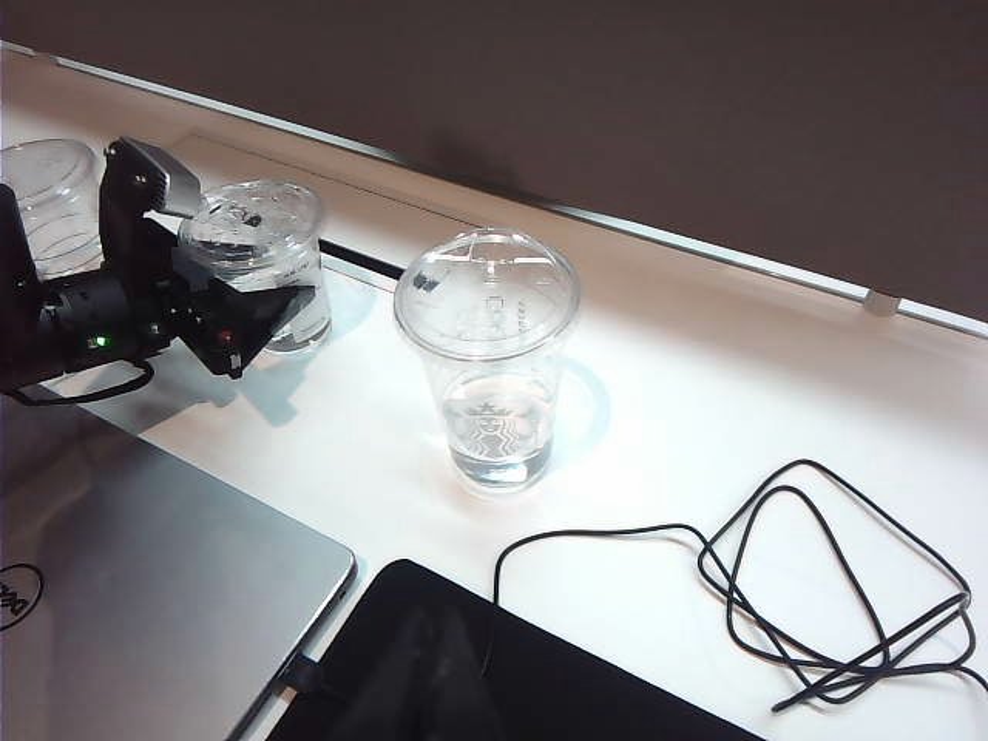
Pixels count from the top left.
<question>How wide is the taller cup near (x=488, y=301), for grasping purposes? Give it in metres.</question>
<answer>My estimate is 0.078 metres.</answer>
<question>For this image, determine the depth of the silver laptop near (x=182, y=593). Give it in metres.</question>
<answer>Roughly 0.390 metres.</answer>
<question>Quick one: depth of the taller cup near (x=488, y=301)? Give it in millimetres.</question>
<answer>Depth: 351 millimetres.</answer>
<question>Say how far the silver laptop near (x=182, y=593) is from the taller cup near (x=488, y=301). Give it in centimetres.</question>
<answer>Estimated: 23.5 centimetres.</answer>
